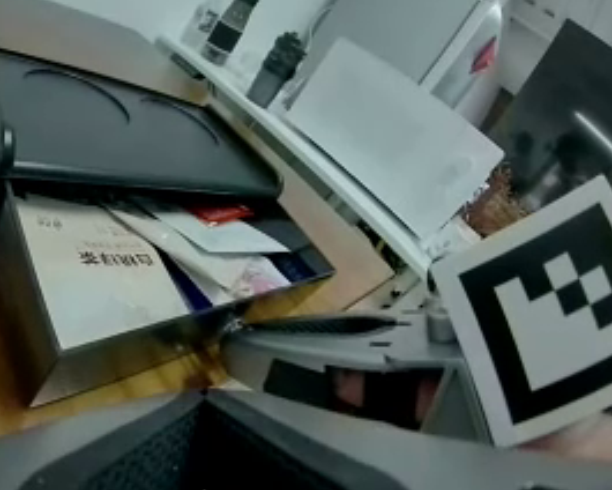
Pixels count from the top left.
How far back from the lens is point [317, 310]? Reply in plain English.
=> Estimated at 0.348 m.
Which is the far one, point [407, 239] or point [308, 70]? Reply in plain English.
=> Point [308, 70], by depth.
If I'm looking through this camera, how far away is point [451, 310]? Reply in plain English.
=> 0.114 m, roughly.
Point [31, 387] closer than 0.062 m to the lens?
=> No
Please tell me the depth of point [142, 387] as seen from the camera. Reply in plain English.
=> It's roughly 0.167 m from the lens.
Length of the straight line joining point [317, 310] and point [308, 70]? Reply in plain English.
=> It's about 1.233 m.
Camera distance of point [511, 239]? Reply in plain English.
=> Approximately 0.112 m.
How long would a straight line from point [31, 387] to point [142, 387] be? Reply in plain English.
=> Around 0.061 m.
